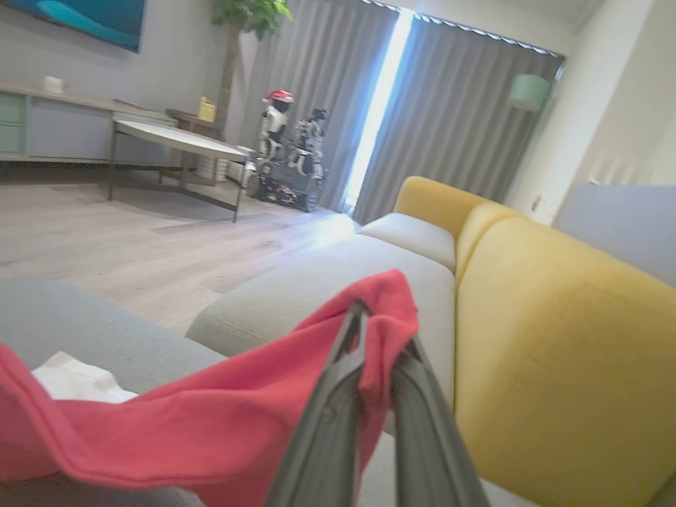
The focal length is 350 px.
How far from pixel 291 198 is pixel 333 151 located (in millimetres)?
778

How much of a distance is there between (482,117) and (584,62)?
114.0 centimetres

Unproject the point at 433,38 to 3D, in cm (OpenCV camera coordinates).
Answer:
(92.6, -207.9, 341.1)

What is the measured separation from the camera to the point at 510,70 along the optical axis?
3238 mm

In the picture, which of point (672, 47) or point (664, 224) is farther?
point (672, 47)

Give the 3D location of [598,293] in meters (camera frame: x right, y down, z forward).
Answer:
(0.373, 0.056, 0.455)

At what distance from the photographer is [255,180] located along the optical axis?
11.640 feet

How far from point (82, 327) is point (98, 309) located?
0.06 metres

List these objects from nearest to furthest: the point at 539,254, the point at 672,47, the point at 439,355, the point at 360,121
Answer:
1. the point at 539,254
2. the point at 439,355
3. the point at 672,47
4. the point at 360,121

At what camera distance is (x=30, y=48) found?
6.832ft

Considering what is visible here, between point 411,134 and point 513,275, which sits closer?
point 513,275

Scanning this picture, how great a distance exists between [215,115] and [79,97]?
1101mm

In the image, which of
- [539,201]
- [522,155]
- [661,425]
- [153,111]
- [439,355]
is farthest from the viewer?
[522,155]

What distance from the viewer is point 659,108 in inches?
54.62

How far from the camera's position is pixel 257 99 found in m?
3.96

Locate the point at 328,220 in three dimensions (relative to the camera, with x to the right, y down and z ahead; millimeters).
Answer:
(-87, -319, 3489)

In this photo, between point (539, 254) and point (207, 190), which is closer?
point (539, 254)

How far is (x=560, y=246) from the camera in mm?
693

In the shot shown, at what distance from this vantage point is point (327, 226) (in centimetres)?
323.6

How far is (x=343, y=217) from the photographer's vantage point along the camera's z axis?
3.80 meters

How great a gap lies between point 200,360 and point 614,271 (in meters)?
0.65

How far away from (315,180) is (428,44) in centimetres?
172.0

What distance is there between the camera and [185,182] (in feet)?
9.96
